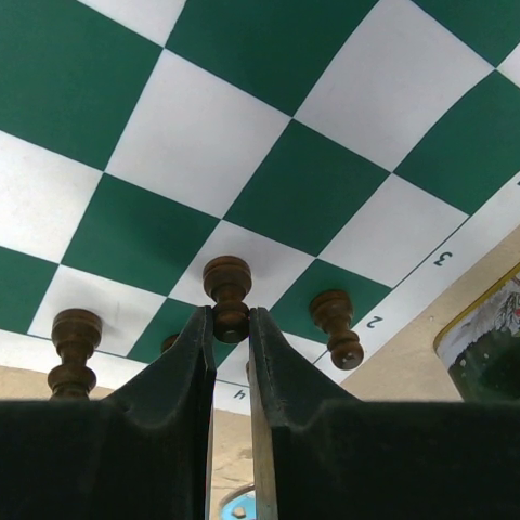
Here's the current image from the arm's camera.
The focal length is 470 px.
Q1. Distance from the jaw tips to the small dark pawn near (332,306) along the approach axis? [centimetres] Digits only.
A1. 1.3

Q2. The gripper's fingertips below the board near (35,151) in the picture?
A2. Yes

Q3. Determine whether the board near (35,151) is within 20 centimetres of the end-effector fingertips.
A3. Yes

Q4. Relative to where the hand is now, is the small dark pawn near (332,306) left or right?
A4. right

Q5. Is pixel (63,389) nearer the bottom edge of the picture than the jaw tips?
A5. Yes

